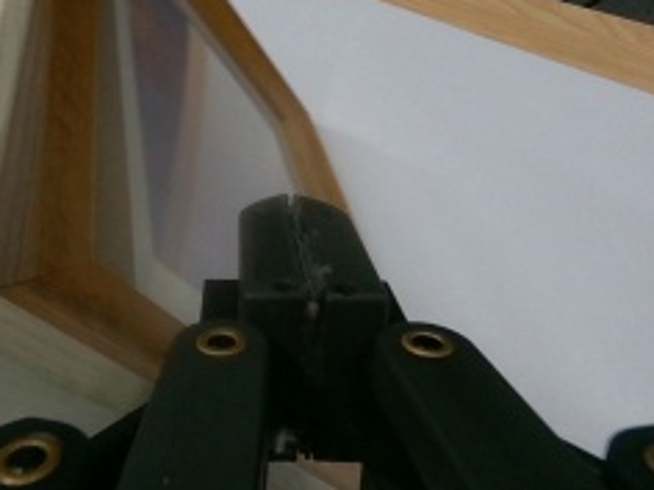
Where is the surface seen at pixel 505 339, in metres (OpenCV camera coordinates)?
(0.070, 0.037, 0.256)

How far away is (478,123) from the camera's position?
346mm

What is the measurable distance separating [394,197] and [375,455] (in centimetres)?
24.0

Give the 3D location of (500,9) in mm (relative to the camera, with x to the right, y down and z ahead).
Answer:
(124, -173, 458)

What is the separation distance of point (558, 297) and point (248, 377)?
227 mm

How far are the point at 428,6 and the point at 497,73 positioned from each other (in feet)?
0.406

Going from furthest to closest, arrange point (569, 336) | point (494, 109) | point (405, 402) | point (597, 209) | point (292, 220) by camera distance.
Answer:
point (494, 109) > point (597, 209) > point (569, 336) > point (292, 220) > point (405, 402)

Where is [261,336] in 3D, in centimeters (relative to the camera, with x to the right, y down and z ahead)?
(-0.8, 1.1, 7.4)

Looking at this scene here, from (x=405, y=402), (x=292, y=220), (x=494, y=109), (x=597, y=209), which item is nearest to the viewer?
(x=405, y=402)

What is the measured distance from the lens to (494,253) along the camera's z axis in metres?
0.285

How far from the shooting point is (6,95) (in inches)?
2.90

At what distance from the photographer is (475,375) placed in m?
0.069

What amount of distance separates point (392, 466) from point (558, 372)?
190 millimetres

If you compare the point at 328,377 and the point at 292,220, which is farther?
the point at 292,220

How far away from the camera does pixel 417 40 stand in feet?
1.331

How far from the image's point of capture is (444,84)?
1.218 ft

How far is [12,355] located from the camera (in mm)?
64

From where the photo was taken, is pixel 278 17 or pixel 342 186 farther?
pixel 278 17

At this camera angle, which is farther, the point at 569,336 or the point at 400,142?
the point at 400,142

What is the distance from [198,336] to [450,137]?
0.940 feet

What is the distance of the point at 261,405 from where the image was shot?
62 mm

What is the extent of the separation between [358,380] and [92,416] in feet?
0.118

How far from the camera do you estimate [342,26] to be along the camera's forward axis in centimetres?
42.6
